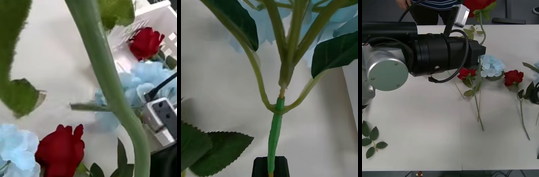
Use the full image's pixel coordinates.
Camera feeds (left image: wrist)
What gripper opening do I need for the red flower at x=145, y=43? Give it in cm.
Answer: 6.8 cm
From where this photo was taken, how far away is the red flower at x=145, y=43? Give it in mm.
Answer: 706 mm
